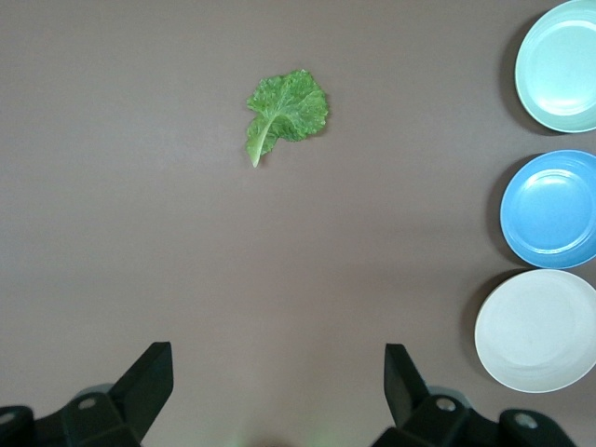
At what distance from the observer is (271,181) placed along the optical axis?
622 mm

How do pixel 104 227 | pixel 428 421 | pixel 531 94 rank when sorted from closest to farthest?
pixel 428 421
pixel 531 94
pixel 104 227

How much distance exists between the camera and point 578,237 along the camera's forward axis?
61.9 centimetres

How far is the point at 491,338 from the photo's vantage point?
0.645 metres

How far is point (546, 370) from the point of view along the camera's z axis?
2.144ft

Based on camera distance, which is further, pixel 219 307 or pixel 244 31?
pixel 219 307

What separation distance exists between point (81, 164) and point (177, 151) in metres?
0.172

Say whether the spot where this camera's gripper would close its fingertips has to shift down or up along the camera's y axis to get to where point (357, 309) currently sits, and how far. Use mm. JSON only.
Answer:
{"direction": "down", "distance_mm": 86}

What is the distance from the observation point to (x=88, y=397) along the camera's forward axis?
0.110 metres

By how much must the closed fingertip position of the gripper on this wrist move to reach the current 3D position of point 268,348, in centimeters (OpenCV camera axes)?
(-5.0, 16.3, 50.4)

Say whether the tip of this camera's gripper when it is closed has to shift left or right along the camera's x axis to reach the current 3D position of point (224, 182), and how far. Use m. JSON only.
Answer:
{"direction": "left", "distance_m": 0.121}

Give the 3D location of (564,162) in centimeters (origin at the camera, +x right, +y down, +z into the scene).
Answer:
(43.9, -10.8, 59.6)

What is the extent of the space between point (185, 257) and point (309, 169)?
0.887 ft

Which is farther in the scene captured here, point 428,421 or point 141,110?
point 141,110

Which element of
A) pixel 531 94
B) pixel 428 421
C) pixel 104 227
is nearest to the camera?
pixel 428 421

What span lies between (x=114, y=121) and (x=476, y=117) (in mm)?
611

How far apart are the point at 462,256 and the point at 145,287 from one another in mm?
571

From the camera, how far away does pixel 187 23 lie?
0.585 metres

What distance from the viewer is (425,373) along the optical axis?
66.9cm

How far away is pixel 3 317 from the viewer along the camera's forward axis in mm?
669

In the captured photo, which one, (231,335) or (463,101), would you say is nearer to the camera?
(463,101)

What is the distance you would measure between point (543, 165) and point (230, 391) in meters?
0.685

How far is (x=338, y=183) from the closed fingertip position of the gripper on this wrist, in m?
0.482

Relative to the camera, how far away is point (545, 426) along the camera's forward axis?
95 mm

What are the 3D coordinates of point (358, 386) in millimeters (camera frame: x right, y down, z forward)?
(107, 300, 676)

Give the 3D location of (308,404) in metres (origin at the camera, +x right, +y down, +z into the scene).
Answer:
(0.015, 0.337, 0.684)

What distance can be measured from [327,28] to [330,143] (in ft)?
0.603
